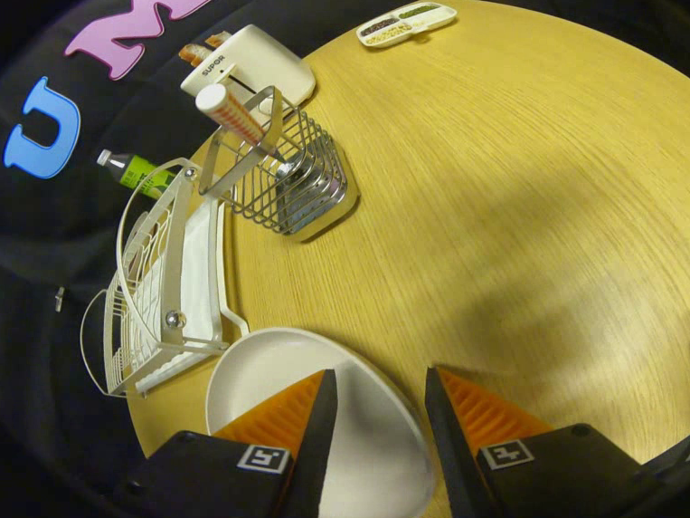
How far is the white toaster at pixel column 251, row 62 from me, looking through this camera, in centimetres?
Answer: The depth is 25.1 cm.
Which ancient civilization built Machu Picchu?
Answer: The Inca civilization built Machu Picchu in the 15th century.
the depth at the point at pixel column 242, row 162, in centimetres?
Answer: 14.1 cm or so.
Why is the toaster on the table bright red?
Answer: The toaster isn't red; it's white.
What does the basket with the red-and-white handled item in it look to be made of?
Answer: Shiny metal wire
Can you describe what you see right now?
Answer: I see my gripper's orange-padded fingers over a white dish on a round table, with a white dish rack, a metal wire basket, a toaster with bread in it and a divided tray nearby.
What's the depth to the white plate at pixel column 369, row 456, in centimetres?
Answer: Looks like 13.1 cm.
